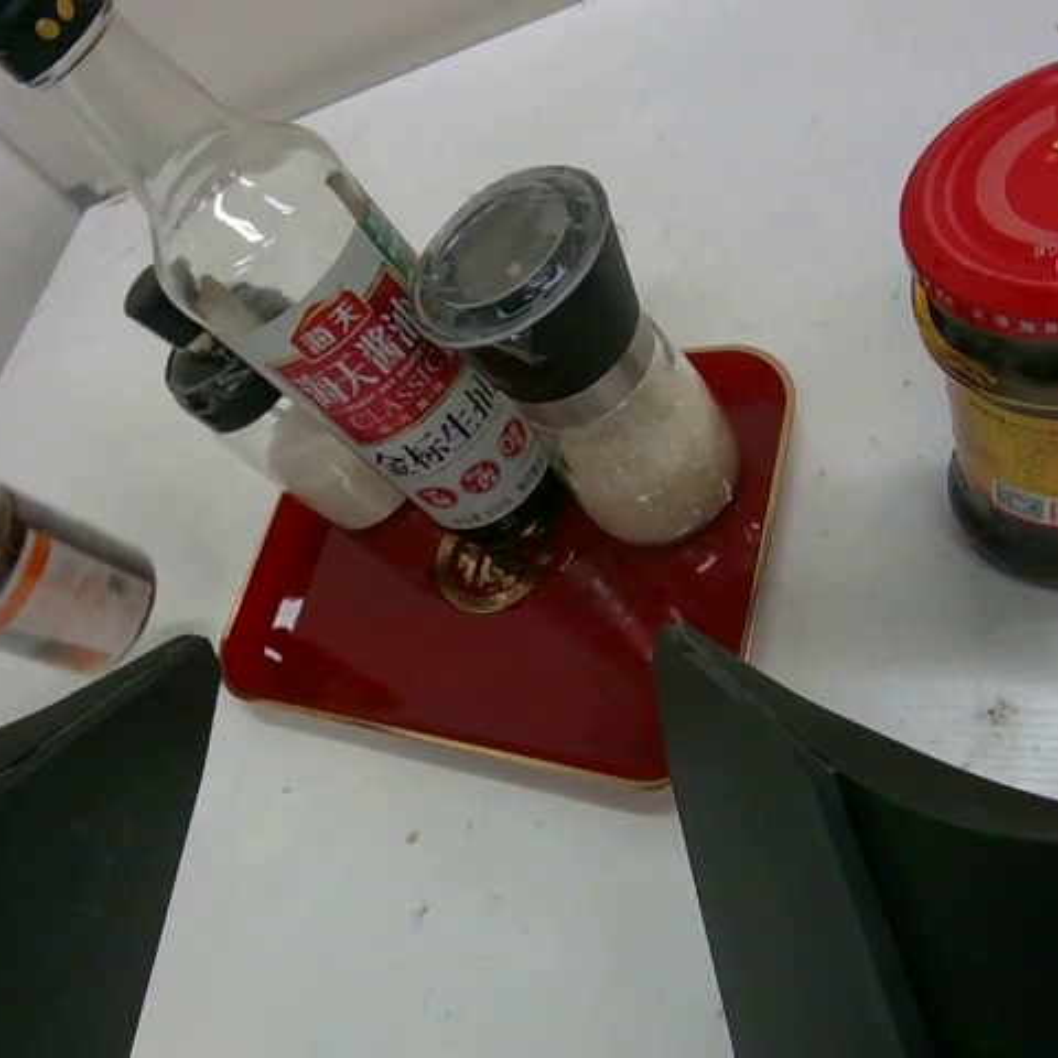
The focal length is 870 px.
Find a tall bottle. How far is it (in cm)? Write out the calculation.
Pixel: (278, 254)
Opposite edges: (186, 310), (351, 178)
Size in pixels = √((351 - 186)² + (310 - 178)²) = 211 px
Actual size ≈ 6.1 cm
Distance = focal length · actual size / size in pixels = 870 · 6.1 / 211 = 25.2 cm
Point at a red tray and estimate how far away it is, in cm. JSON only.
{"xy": [342, 629], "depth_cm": 38.9}
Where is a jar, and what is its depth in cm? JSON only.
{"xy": [1028, 210], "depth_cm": 16.2}
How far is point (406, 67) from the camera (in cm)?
64.1
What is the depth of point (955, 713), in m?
0.250
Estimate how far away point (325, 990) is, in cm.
31.4
